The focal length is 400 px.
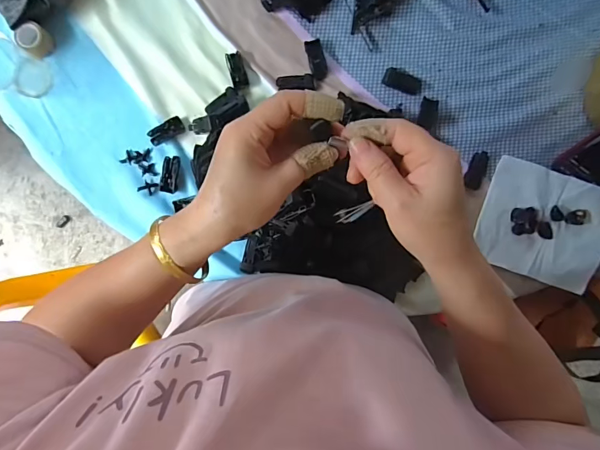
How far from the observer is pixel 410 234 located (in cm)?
26.1

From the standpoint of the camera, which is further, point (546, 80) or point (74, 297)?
point (546, 80)

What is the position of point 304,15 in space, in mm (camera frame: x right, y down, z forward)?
(6, -273, 515)

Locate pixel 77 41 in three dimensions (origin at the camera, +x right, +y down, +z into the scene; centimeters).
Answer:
(-29.6, -24.4, 52.6)

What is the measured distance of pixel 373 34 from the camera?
1.692ft

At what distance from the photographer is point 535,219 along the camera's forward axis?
503 millimetres

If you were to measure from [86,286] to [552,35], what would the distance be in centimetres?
60.3

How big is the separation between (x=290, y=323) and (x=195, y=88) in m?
0.380

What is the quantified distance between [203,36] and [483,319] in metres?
0.470

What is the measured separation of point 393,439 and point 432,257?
0.380 ft

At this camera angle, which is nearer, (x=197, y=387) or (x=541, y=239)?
(x=197, y=387)

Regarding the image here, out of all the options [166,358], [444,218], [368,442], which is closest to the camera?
[368,442]

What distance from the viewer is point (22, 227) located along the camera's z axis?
1.427 meters

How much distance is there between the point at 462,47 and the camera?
51.2cm

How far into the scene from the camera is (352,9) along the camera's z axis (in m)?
0.513

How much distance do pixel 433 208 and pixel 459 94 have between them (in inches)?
13.08

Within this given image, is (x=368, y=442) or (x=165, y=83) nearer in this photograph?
(x=368, y=442)

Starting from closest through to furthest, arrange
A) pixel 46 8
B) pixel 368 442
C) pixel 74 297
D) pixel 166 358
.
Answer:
pixel 368 442 → pixel 166 358 → pixel 74 297 → pixel 46 8

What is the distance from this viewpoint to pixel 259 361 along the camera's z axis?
0.717 ft

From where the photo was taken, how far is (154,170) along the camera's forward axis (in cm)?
52.8

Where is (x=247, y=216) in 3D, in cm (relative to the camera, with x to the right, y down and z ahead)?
(-3.5, -0.6, 26.1)

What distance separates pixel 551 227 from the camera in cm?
50.8

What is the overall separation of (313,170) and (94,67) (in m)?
0.417
